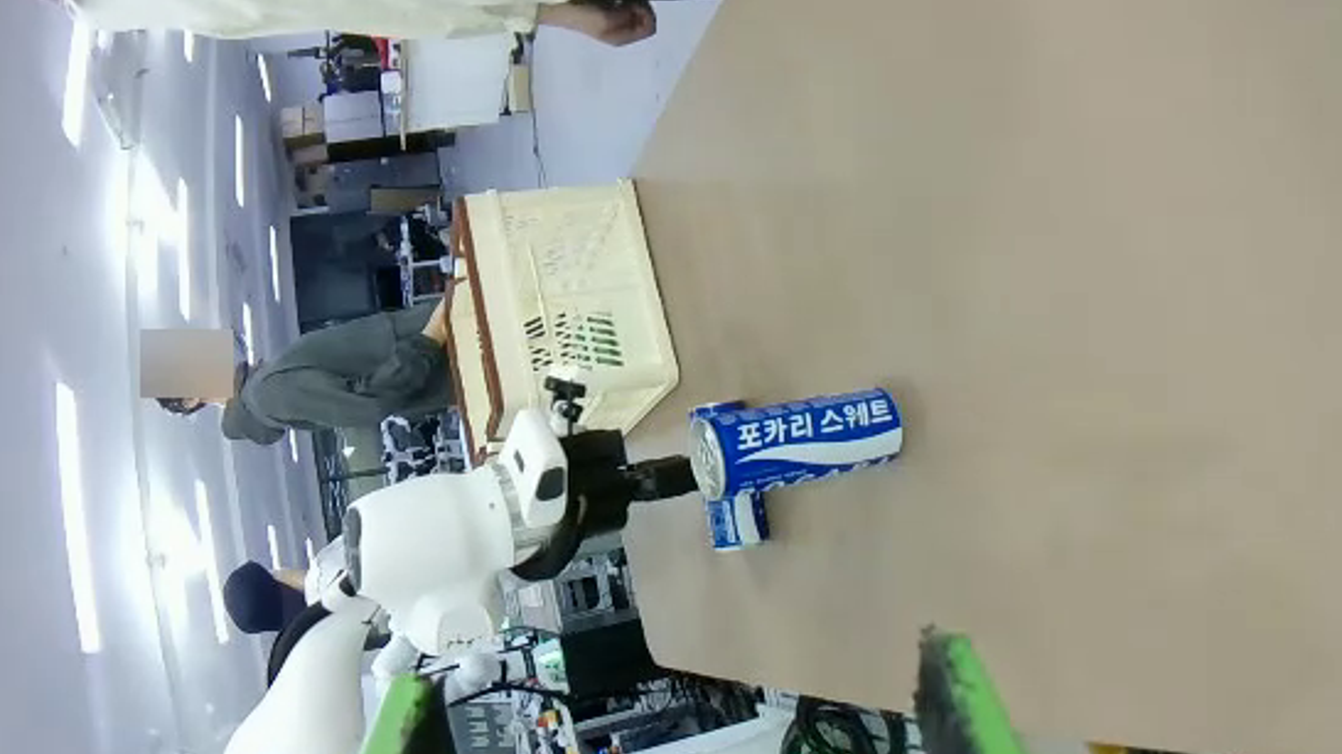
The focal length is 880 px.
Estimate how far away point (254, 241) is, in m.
5.110
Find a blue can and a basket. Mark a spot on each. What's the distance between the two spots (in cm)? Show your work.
Blue can: pixel (790, 443), depth: about 54.6 cm
Basket: pixel (561, 300), depth: about 92.8 cm
Difference across the image: about 25.1 cm
Depth difference = 92.8 - 54.6 = 38.2 cm
Straight-line distance = sqrt(difference across the image^2 + depth difference^2) = sqrt(25.1^2 + 38.2^2) = 45.7 cm
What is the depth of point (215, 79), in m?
4.914
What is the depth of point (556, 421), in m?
0.712
